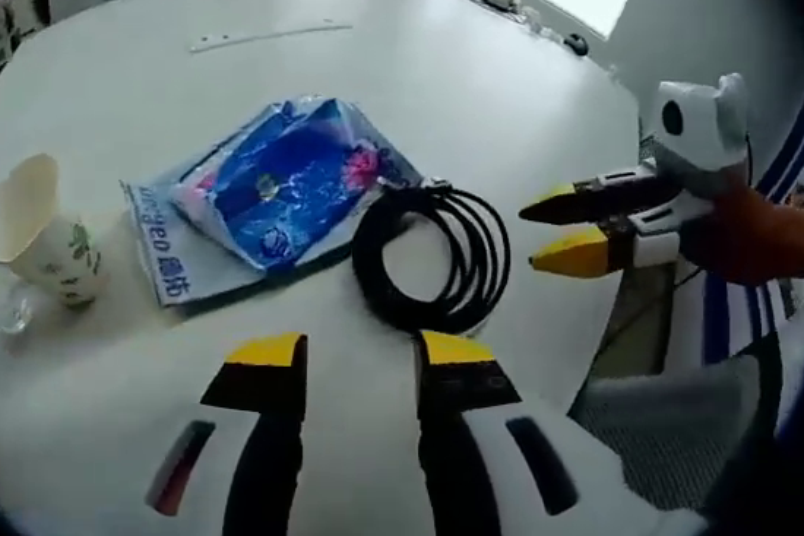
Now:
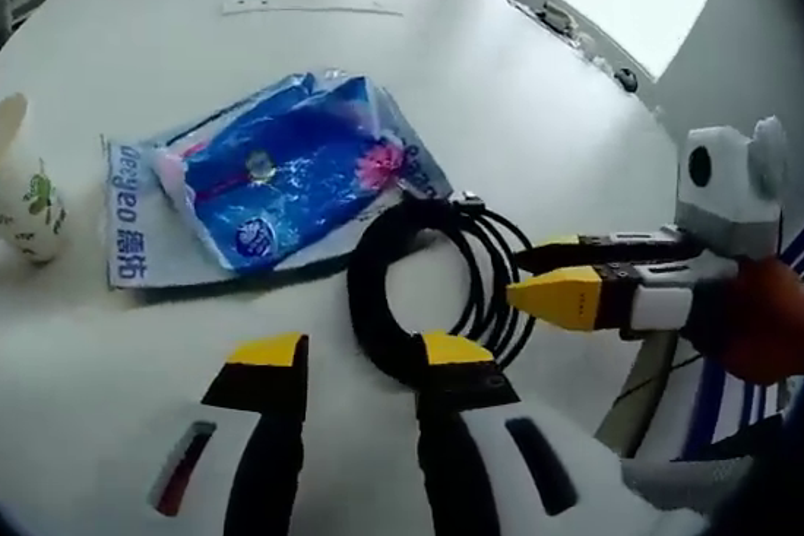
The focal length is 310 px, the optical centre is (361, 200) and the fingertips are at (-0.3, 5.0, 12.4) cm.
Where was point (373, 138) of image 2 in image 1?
[351, 147]
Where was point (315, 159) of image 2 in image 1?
[308, 173]
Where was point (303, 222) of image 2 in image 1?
[309, 224]
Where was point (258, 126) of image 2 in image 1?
[259, 153]
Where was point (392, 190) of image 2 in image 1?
[373, 187]
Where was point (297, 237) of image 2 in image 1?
[307, 236]
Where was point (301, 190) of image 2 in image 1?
[302, 199]
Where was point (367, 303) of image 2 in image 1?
[371, 279]
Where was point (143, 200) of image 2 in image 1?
[172, 231]
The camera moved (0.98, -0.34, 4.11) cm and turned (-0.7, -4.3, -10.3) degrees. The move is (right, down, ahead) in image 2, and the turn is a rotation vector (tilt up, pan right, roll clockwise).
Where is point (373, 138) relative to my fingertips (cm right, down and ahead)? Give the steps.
Match in image 1: (351, 147)
Lens distortion: small
With the camera's turn undone = (351, 147) rotated by (0.7, 4.3, 10.3) degrees = (384, 144)
Disparity in x = 384 - 373 = 11 px
Pixels from centre = 384 - 361 = 23 px
Depth = (focal length × move right - pixels from centre × move ahead) / disparity = (310 × 0.98 - 23 × 4.11) / 11 = (303.8 - 94.53) / 11 = 209.27 / 11 = 19.0 cm
Right of the camera = (x - centre x) × depth / focal length = (373 - 361) × 19.0 / 310 = 0.7 cm
Down from the camera = (y - centre y) × depth / focal length = (138 - 200) × 19.0 / 310 = -3.8 cm
Offset = (right, down, depth) - fingertips = (0.7, -3.8, 19.0) - (-0.3, 5.0, 12.4) = (1.0, -8.8, 6.6) cm
If I closed now, would that point be between the fingertips? no
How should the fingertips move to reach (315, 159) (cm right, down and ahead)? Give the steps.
Match in image 1: (308, 173)
Lens distortion: small
With the camera's turn undone = (308, 173) rotated by (0.7, 4.3, 10.3) degrees = (337, 163)
Disparity in x = 337 - 315 = 22 px
Pixels from centre = 337 - 361 = -24 px
Depth = (focal length × move right - pixels from centre × move ahead) / disparity = (310 × 0.98 - (-24) × 4.11) / 22 = (303.8 - (-98.64)) / 22 = 402.44 / 22 = 18.3 cm
Right of the camera = (x - centre x) × depth / focal length = (315 - 361) × 18.3 / 310 = -2.7 cm
Down from the camera = (y - centre y) × depth / focal length = (159 - 200) × 18.3 / 310 = -2.4 cm
Offset = (right, down, depth) - fingertips = (-2.7, -2.4, 18.3) - (-0.3, 5.0, 12.4) = (-2.4, -7.4, 5.9) cm
If I closed now, would that point be between the fingertips? no
